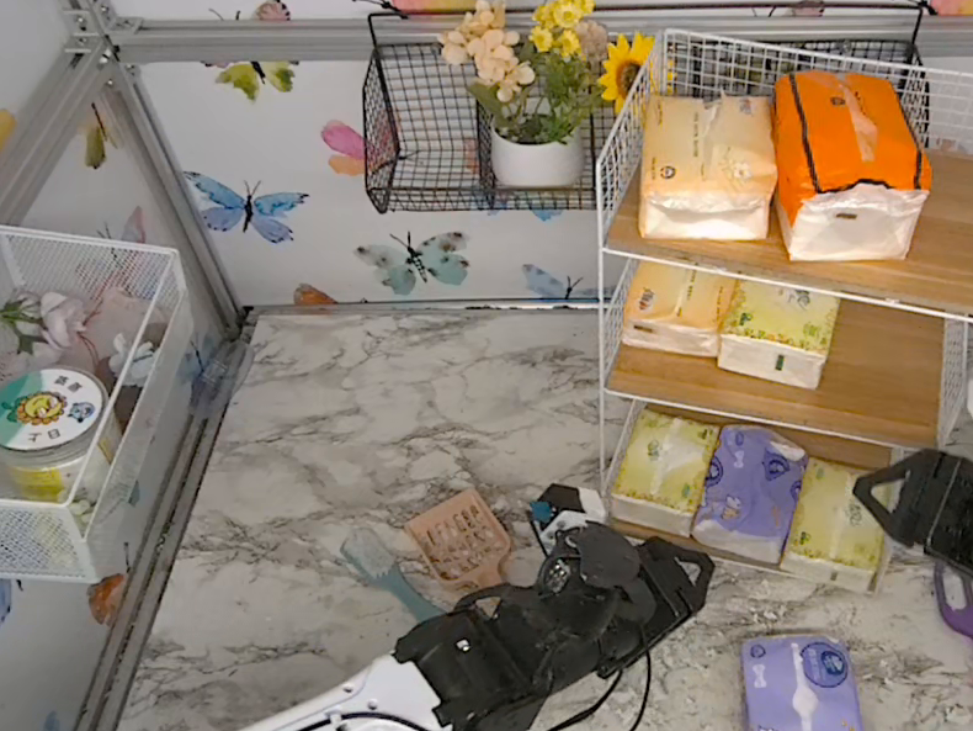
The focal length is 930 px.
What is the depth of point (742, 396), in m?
0.83
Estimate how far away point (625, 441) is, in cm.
100.5
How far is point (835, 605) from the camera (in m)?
0.96
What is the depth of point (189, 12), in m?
0.94
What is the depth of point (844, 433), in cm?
80.6
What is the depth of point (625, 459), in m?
1.00
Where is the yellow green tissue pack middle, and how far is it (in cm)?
(766, 332), 80.0 cm
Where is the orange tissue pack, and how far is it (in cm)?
(850, 174), 65.6 cm
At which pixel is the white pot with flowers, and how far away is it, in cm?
(549, 69), 86.7 cm
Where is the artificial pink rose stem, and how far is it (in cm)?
(48, 322), 76.5 cm
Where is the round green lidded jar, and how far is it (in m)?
(40, 424), 0.658 m
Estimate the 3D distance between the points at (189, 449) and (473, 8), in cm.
65.5
